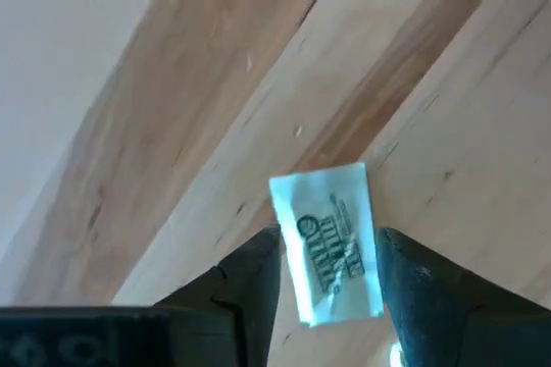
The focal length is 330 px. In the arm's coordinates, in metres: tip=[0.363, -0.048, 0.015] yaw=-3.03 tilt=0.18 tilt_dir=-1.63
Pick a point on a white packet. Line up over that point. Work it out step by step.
White packet: at (320, 199)
Spot straight below the gripper: (330, 232)
Offset right in the picture ≈ -0.004 m
Offset up in the picture ≈ 0.012 m
Picture right, in the arm's axes = (cos(yaw), sin(yaw)) = (cos(-3.03), sin(-3.03)) = (-0.994, -0.111)
Picture up, in the arm's axes = (-sin(yaw), cos(yaw)) = (0.111, -0.994)
Move = offset right × picture right + offset up × picture up = -0.004 × (-0.994, -0.111) + 0.012 × (0.111, -0.994) = (0.005, -0.011) m
Goal = tip + move = (0.363, -0.048) + (0.005, -0.011) = (0.368, -0.059) m
Distance to move = √(0.005² + (-0.011)²) = 0.012 m
Lined up before moving (within 0.02 m)? 0.012 < 0.02, so yes
